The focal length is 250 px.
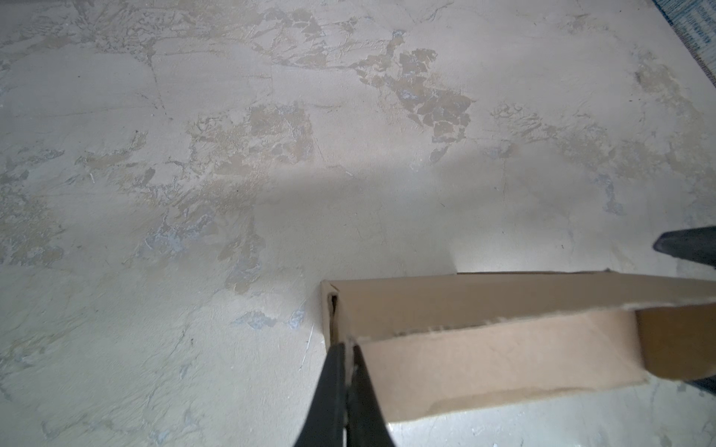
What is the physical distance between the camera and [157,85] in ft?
1.000

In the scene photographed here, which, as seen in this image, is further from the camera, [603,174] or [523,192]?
[603,174]

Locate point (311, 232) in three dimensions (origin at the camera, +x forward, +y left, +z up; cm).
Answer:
(27.7, 3.6, -1.7)

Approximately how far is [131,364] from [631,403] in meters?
0.502

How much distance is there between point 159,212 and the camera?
0.265 m

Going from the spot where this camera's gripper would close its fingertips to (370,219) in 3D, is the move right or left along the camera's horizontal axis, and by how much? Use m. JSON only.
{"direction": "right", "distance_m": 0.032}

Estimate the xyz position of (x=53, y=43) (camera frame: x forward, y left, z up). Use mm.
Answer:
(305, 355, 198)

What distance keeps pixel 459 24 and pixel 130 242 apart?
20.36 inches

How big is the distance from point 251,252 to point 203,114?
16.9cm

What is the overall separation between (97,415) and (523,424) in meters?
0.393

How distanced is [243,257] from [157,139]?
165 mm

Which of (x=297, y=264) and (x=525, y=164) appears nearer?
(x=297, y=264)

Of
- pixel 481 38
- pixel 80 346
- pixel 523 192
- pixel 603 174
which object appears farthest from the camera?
pixel 481 38

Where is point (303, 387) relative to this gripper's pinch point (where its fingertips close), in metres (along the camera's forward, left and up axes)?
(0.143, 0.037, -0.102)

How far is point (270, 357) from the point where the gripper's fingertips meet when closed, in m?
0.179

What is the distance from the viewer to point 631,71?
40.4 centimetres

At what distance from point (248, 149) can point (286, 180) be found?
5.8cm

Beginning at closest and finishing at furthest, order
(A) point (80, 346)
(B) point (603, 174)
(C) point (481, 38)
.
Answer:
1. (A) point (80, 346)
2. (B) point (603, 174)
3. (C) point (481, 38)

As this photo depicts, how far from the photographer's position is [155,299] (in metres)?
0.243

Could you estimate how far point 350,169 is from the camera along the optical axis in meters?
0.302

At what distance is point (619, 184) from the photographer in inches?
13.44

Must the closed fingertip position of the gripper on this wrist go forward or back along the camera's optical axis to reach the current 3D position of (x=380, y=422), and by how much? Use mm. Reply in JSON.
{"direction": "back", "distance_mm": 34}

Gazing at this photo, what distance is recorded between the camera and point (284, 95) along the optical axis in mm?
320

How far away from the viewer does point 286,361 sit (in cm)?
24.1

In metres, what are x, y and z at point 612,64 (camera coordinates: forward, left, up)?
(0.404, -0.435, 0.228)

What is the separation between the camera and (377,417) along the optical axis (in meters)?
0.061
